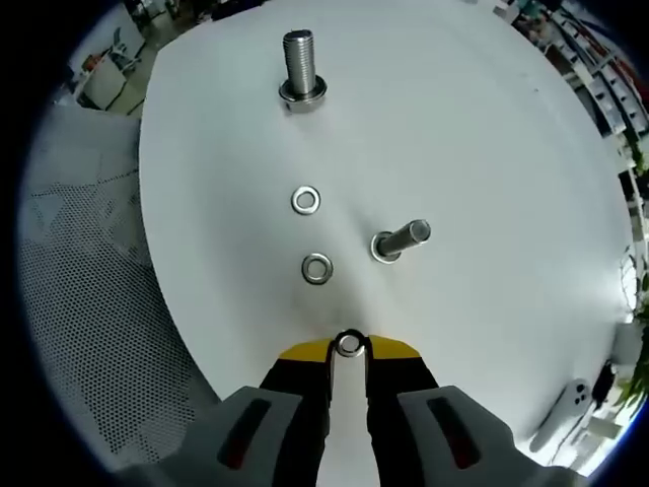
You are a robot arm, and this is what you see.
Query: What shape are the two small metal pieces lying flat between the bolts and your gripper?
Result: They are ring-shaped, round with a hole in the middle.
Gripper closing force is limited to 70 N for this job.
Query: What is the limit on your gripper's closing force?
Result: 70 N
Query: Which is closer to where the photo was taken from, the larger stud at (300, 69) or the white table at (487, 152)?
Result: Pretty sure it's the larger stud.
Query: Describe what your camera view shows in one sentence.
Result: A gripper with yellow-marked fingers holds a small metal ring over a white table with metal bolts and washers on it.
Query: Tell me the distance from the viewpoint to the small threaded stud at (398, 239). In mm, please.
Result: That's 91 millimeters.
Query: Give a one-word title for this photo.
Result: Hardware
